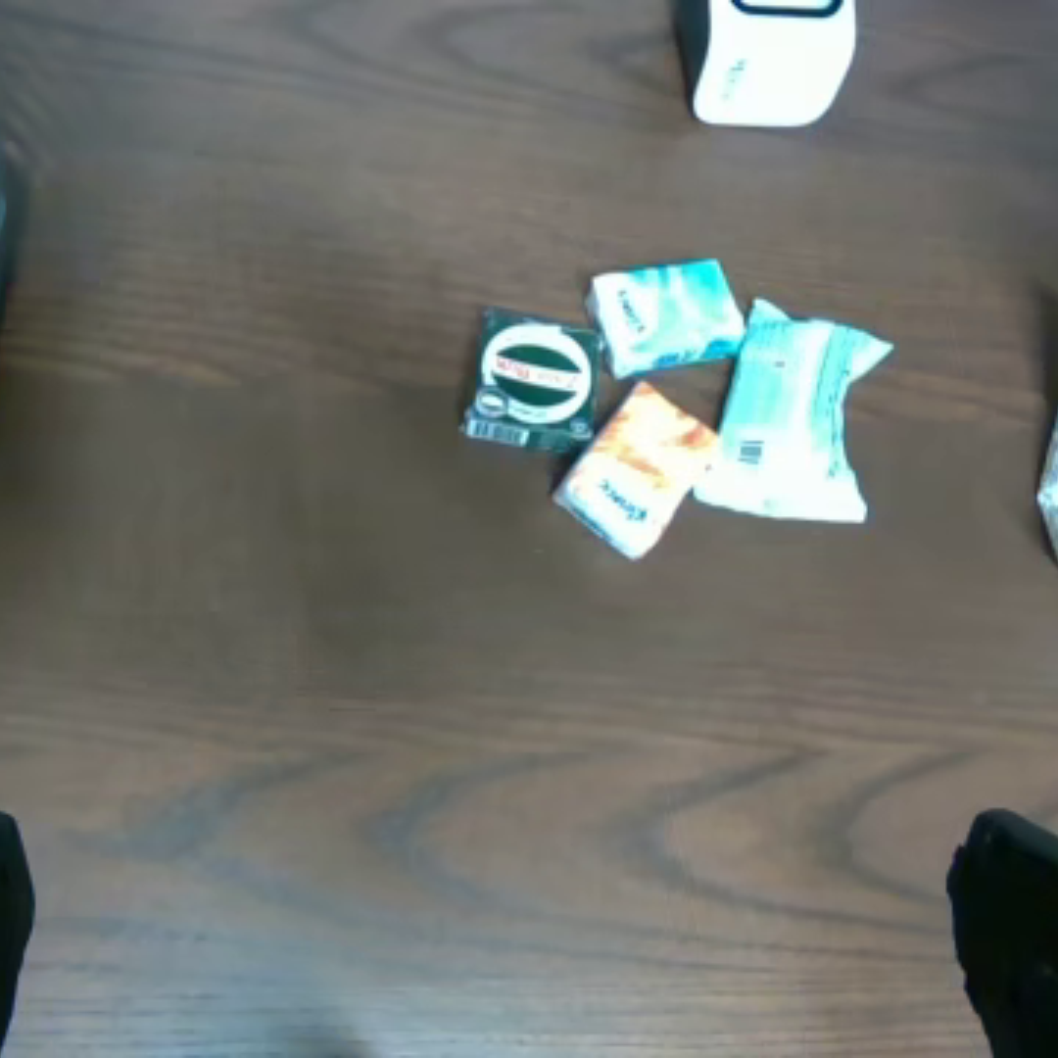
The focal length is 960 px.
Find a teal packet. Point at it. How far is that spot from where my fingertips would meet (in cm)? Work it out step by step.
Where the fingertips would meet: at (474, 868), depth ≈ 9.5 cm
Teal packet: at (662, 307), depth ≈ 49.6 cm
Ahead = object depth - fingertip depth = 49.6 - 9.5 = 40.1 cm
Right of the fingertips ≈ 9.4 cm
Down from the fingertips ≈ -15.0 cm
Straight-line distance = sqrt(ahead^2 + right^2 + down^2) = sqrt(40.1^2 + 9.4^2 + (-15.0)^2) = 43.8 cm
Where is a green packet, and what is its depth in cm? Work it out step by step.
Position in the image: (539, 365)
Edge pixels: (524, 448), (548, 321)
Size in pixels = sqrt((548 - 524)^2 + (448 - 321)^2) = 129 px
Real size ≈ 6.7 cm
Depth = focal length * real size / size in pixels = 960 * 6.7 / 129 = 49.9 cm
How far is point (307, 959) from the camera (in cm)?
39.8
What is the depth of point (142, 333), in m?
0.48
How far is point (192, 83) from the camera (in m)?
0.54
